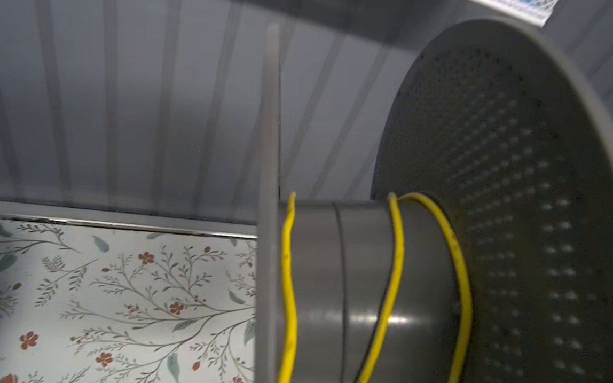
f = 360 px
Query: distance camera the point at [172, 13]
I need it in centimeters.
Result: 34.8 centimeters.
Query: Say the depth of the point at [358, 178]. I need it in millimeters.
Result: 549 millimeters.
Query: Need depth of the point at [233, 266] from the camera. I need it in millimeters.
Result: 468 millimeters.
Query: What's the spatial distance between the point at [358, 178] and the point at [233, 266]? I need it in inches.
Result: 8.7 inches.
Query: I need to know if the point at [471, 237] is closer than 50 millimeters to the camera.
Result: No.
